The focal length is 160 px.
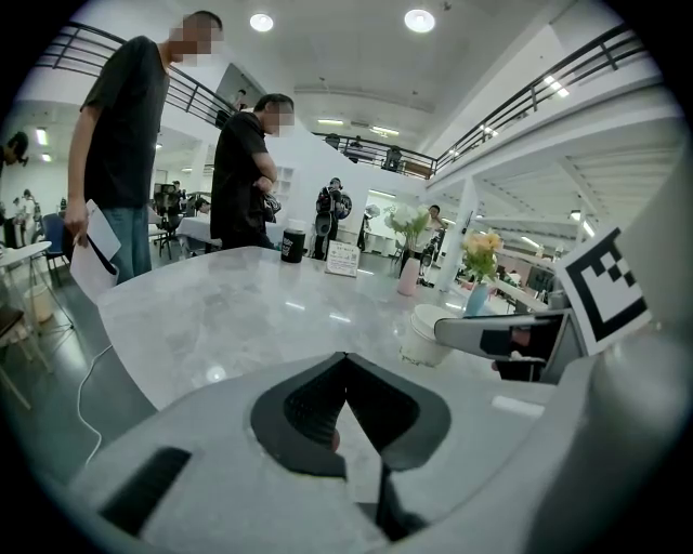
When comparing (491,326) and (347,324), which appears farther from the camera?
(347,324)

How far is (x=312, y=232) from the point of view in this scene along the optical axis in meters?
3.493

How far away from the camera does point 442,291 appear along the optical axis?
0.702 meters

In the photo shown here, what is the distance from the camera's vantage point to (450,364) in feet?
0.839

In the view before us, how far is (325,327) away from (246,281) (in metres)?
0.248

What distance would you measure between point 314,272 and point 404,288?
31.9cm

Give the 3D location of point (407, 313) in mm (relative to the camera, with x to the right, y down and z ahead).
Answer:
(168, 113, 429)

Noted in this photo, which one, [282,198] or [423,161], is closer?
[282,198]

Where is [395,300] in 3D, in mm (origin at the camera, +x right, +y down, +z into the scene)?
(153, 87, 495)

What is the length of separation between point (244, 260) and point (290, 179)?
3.583 m

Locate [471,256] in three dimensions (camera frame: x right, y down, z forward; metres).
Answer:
(0.438, -0.055, 0.493)

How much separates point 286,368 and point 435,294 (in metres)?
0.644

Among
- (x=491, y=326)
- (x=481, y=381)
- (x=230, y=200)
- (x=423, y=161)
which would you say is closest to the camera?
(x=491, y=326)

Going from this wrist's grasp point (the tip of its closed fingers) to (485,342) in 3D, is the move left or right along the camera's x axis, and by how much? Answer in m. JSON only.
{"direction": "right", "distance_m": 0.110}

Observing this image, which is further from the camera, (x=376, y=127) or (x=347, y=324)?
(x=376, y=127)

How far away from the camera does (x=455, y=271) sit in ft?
8.985

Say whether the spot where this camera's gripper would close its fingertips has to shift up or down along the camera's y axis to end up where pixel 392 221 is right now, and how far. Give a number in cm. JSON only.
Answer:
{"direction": "up", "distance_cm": 22.2}

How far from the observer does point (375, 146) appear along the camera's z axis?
178.06 inches

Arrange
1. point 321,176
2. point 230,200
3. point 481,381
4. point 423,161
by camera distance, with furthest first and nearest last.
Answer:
point 423,161 > point 321,176 > point 230,200 > point 481,381

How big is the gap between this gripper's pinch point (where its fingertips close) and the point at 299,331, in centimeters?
18.9

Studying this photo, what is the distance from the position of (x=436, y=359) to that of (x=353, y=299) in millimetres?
277

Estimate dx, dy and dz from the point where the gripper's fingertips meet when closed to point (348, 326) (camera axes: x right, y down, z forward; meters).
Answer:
(-0.005, 0.054, 0.207)

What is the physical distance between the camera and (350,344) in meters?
0.265

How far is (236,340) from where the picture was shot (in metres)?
0.209

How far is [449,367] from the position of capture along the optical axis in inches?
9.70

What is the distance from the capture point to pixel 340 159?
3.322 metres

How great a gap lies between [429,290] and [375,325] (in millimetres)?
456
